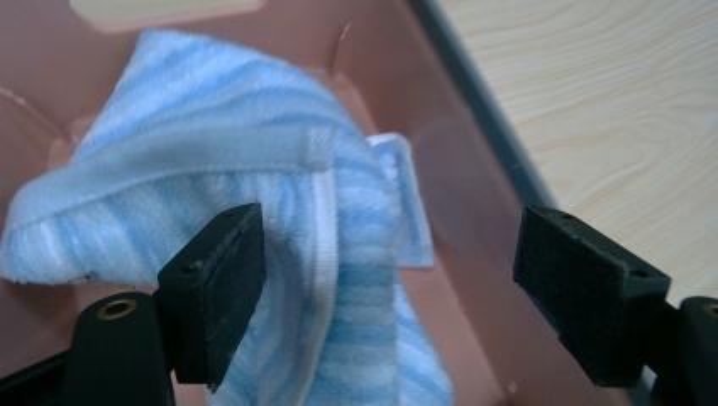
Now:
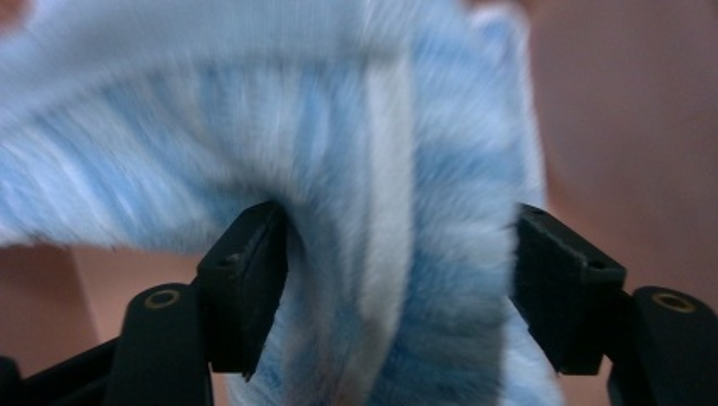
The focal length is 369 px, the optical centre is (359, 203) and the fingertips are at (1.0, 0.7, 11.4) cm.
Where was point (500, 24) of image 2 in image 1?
[392, 142]
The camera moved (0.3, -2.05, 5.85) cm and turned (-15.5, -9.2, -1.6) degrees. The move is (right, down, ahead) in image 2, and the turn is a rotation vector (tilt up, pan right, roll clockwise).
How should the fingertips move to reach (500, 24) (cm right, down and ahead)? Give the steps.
Match in image 1: (392, 142)
Lens distortion: small
With the camera's turn undone = (392, 142) rotated by (15.5, 9.2, 1.6) degrees = (463, 30)
Shift in x = 463 - 500 = -37 px
Pixels from centre = 463 - 359 = 104 px
Depth = (focal length * move right - pixels from centre * move ahead) / shift = (369 * 0.3 - 104 * 5.85) / (-37) = (110.7 - 608.4) / (-37) = -497.7 / (-37) = 13.5 cm
Right of the camera = (x - centre x) * depth / focal length = (500 - 359) * 13.5 / 369 = 5.2 cm
Down from the camera = (y - centre y) * depth / focal length = (24 - 203) * 13.5 / 369 = -6.5 cm
From the fingertips = (right, down, depth) - fingertips = (5.2, -6.5, 13.5) - (1.0, 0.7, 11.4) = (4.2, -7.2, 2.1) cm
Is that point where the fingertips would close? no
